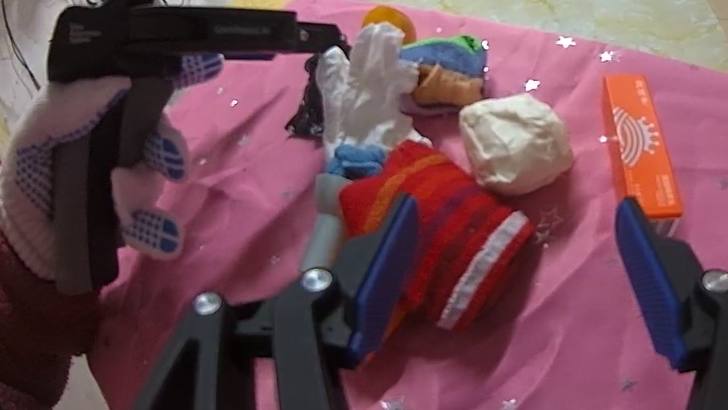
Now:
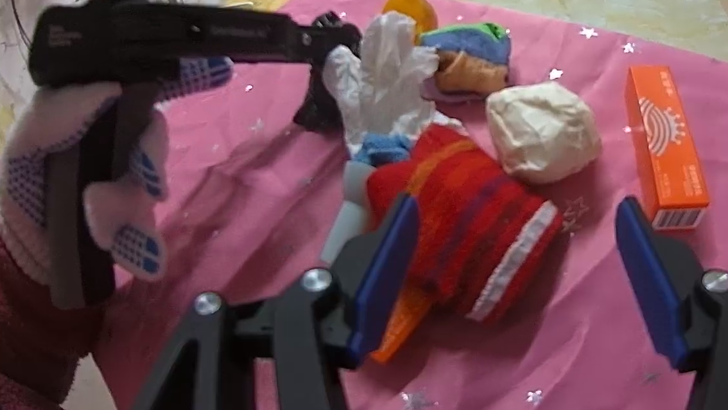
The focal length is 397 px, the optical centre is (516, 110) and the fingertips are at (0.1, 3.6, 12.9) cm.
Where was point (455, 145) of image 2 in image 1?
[425, 159]
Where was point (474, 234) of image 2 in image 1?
[439, 244]
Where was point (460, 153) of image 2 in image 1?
[429, 167]
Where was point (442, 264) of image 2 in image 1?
[411, 272]
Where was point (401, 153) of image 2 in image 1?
[374, 167]
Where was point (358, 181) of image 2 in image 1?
[331, 194]
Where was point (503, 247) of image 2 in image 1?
[469, 256]
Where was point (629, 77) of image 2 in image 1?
[604, 86]
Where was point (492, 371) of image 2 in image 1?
[467, 380]
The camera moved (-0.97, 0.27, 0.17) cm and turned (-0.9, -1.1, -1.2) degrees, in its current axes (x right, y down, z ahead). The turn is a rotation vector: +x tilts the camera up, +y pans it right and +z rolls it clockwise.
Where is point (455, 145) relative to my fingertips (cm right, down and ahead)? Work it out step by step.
Same point in image 1: (425, 159)
Lens distortion: small
Without the rotation = (425, 159) rotated by (0.9, 1.1, 1.2) degrees = (432, 151)
Parallax in x = 432 - 455 = -23 px
Pixels from centre = 432 - 516 = -84 px
Depth = (focal length * move right - pixels from centre * move ahead) / parallax = (397 * (-0.97) - (-84) * 0.17) / (-23) = (-385.09 - (-14.28)) / (-23) = -370.81 / (-23) = 16.1 cm
Right of the camera = (x - centre x) * depth / focal length = (455 - 516) * 16.1 / 397 = -2.5 cm
Down from the camera = (y - centre y) * depth / focal length = (145 - 110) * 16.1 / 397 = 1.4 cm
Offset = (right, down, depth) - fingertips = (-2.5, 1.4, 16.1) - (0.1, 3.6, 12.9) = (-2.6, -2.2, 3.2) cm
Would the fingertips close on that exact spot? no
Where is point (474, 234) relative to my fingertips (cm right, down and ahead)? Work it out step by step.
Same point in image 1: (439, 244)
Lens distortion: small
Without the rotation = (439, 244) rotated by (0.9, 1.1, 1.2) degrees = (445, 235)
Parallax in x = 445 - 474 = -29 px
Pixels from centre = 445 - 516 = -71 px
Depth = (focal length * move right - pixels from centre * move ahead) / parallax = (397 * (-0.97) - (-71) * 0.17) / (-29) = (-385.09 - (-12.07)) / (-29) = -373.02 / (-29) = 12.9 cm
Right of the camera ~ -1.5 cm
Down from the camera ~ 4.2 cm
Offset = (right, down, depth) - fingertips = (-1.5, 4.2, 12.9) - (0.1, 3.6, 12.9) = (-1.6, 0.6, 0.0) cm
Would the fingertips close on that exact spot? yes
